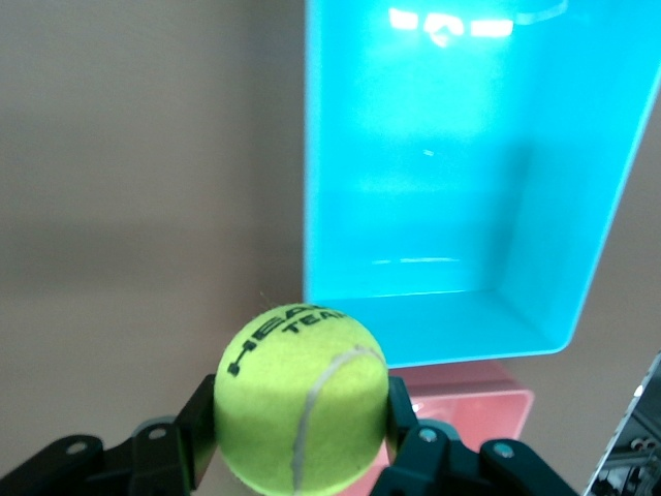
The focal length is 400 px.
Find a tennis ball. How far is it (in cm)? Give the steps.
Pixel: (302, 386)
Opposite edges: (214, 399), (386, 399)
Apparent size = 386 - 214 = 172 px
Real size ≈ 5.9 cm
Distance from the camera = focal length * real size / apparent size = 400 * 5.9 / 172 = 13.7 cm
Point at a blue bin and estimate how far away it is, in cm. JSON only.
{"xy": [473, 128], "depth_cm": 37.9}
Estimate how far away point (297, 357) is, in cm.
12.9
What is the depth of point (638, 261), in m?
0.484
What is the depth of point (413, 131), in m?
0.369
